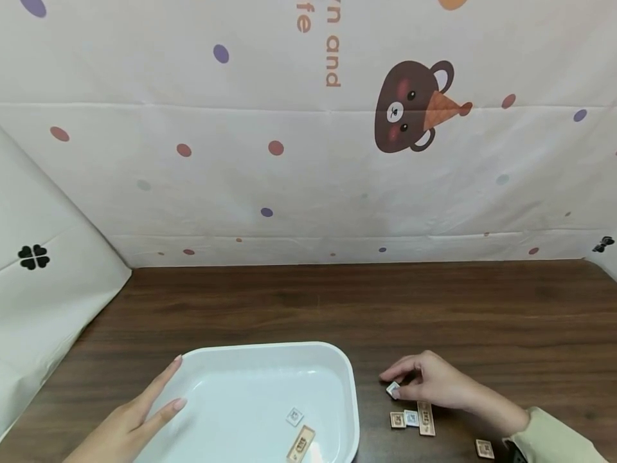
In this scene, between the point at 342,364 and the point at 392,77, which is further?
the point at 342,364

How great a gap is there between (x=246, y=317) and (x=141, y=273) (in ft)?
0.86

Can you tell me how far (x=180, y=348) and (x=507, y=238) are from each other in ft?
2.08

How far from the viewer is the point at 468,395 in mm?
327

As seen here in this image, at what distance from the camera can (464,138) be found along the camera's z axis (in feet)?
1.29

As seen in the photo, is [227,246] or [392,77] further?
[227,246]

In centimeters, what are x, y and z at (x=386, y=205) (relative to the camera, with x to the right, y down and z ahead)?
(12.9, -4.8, 47.8)

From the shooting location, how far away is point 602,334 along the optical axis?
45.3cm

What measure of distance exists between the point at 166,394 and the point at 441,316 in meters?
0.44

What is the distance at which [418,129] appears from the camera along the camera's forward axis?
37.5cm

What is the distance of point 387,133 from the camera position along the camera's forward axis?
377 millimetres

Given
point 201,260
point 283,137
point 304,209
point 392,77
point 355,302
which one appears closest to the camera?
point 392,77

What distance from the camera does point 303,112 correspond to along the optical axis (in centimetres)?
35.7

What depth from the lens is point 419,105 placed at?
350 millimetres

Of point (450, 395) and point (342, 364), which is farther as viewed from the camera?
point (342, 364)

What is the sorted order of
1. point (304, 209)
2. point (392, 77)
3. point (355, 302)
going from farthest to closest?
point (355, 302)
point (304, 209)
point (392, 77)

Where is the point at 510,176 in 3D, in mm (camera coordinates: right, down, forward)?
(321, -98, 443)

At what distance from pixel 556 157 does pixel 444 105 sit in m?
0.23

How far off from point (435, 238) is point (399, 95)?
1.030 ft

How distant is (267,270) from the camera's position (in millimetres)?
641

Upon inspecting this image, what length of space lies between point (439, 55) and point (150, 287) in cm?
63.1

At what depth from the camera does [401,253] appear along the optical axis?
1.936 ft

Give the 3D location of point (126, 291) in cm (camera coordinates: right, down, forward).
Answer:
(-34.0, 12.7, 60.1)
